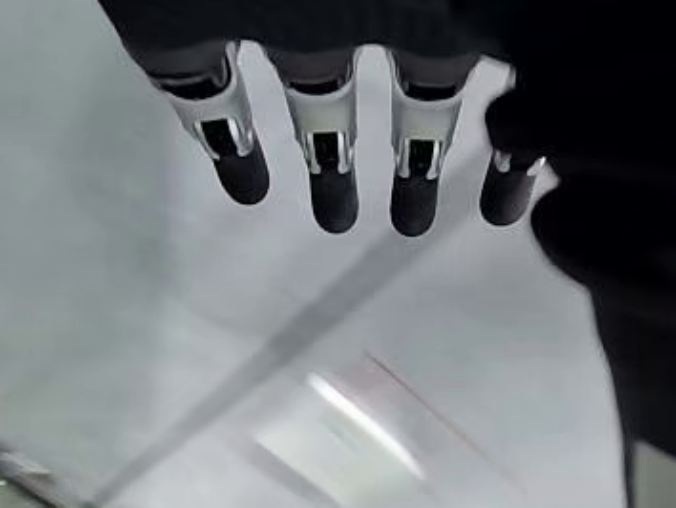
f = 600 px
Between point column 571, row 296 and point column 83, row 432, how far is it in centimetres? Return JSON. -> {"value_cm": 40.8}
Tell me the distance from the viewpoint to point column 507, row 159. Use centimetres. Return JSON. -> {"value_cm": 15.5}
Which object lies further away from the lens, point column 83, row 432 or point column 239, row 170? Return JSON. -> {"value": "point column 83, row 432"}
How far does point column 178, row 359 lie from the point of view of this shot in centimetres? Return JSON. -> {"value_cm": 40.2}
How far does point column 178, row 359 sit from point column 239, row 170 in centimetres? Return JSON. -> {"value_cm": 27.6}
